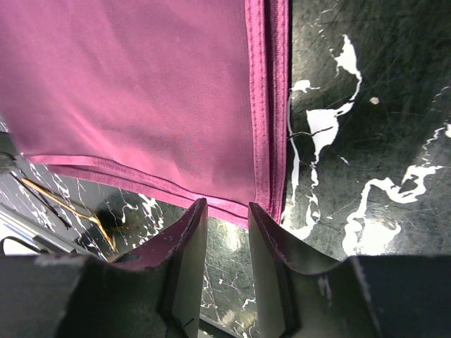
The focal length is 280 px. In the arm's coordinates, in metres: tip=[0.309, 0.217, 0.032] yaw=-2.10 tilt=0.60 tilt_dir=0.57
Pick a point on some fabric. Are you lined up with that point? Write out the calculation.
Fabric: at (151, 98)
Where the gripper would land, going straight down: (240, 191)
Offset right in the image ≈ -0.057 m
Offset up in the image ≈ 0.046 m
Image right, in the arm's axes = (cos(yaw), sin(yaw)) = (cos(-2.10), sin(-2.10)) = (-0.505, -0.863)
Image up, in the arm's axes = (-sin(yaw), cos(yaw)) = (0.863, -0.505)
Move = offset right · image right + offset up · image up = -0.057 · (-0.505, -0.863) + 0.046 · (0.863, -0.505) = (0.068, 0.026) m
Goal = tip + move = (0.309, 0.217) + (0.068, 0.026) = (0.377, 0.243) m
Length of the move = √(0.068² + 0.026²) = 0.073 m
Lined up (within 0.02 m)? 0.073 ≥ 0.02, so no
